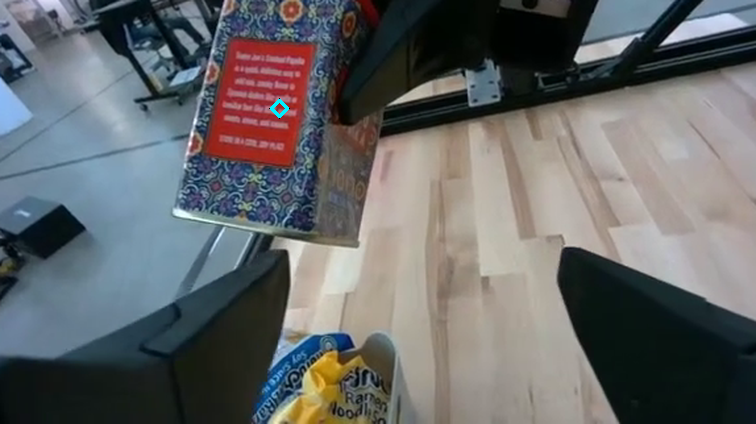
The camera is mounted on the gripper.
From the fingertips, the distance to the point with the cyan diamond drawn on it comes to 6.0 cm.
